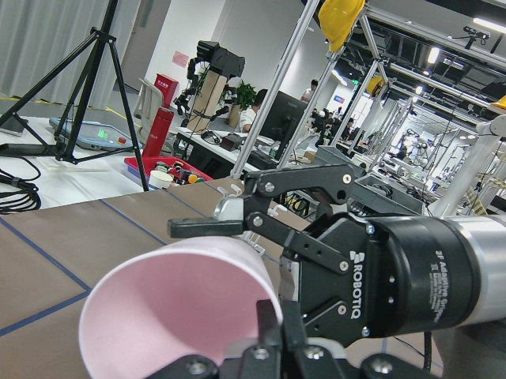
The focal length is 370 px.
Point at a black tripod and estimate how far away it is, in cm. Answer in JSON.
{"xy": [62, 150], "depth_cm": 113.3}
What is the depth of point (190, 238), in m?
0.185
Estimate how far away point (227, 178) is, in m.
1.462
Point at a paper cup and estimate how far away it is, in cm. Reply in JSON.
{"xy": [182, 299], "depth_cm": 20.8}
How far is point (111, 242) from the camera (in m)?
0.733
